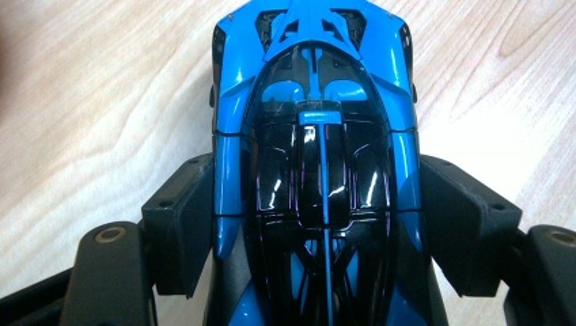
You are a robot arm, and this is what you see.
the point at (333, 243) vs the point at (550, 216) nearer ... the point at (333, 243)
depth to the point at (506, 69) ... 15.6 centimetres
the point at (141, 177) range from camera ... 13.9 centimetres
the point at (531, 46) range from camera ... 16.0 centimetres
the point at (453, 83) depth value ... 15.3 centimetres
distance camera to the point at (504, 116) ... 15.0 centimetres
distance the point at (333, 243) to the point at (504, 116) ... 13.5 centimetres
